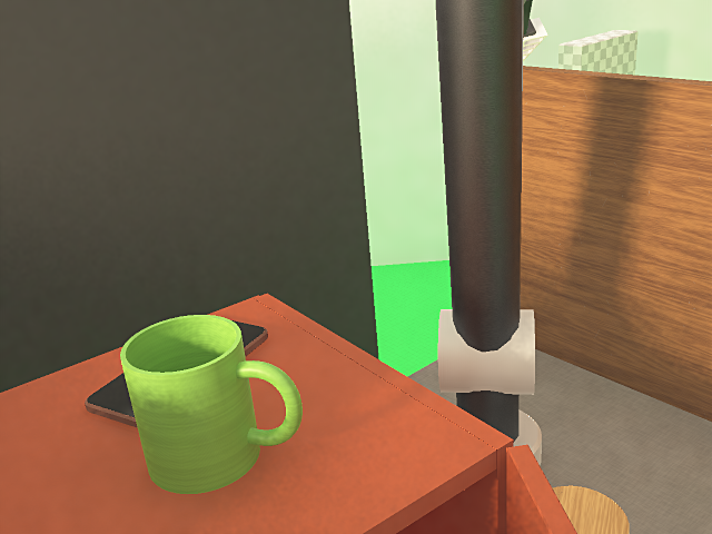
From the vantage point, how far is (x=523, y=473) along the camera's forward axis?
444 mm

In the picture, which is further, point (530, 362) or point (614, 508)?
point (530, 362)

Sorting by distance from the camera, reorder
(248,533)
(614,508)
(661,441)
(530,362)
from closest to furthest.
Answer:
(248,533) < (614,508) < (530,362) < (661,441)

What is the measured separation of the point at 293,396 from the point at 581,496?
26.1cm

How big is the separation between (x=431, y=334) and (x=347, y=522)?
7.646 feet

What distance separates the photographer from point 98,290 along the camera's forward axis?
0.93 m

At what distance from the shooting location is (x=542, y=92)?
0.86 meters

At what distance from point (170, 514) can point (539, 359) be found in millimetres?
630

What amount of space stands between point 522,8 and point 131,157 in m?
0.54

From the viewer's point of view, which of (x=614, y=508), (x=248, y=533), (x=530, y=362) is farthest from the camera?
(x=530, y=362)

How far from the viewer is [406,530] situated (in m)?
0.59

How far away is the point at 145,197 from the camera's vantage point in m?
0.94

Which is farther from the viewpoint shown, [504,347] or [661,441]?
[661,441]

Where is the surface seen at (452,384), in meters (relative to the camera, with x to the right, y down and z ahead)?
(0.093, 0.113, 0.723)

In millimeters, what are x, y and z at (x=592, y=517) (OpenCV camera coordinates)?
(172, 183, 545)

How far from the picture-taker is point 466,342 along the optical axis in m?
0.71

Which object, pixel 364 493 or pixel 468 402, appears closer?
pixel 364 493

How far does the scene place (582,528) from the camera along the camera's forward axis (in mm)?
536

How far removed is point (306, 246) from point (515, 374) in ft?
1.64

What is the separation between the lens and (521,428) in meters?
0.78

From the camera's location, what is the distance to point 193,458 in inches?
17.40

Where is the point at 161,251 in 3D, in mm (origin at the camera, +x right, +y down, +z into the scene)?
(-253, -20, 974)

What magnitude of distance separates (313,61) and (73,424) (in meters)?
0.67
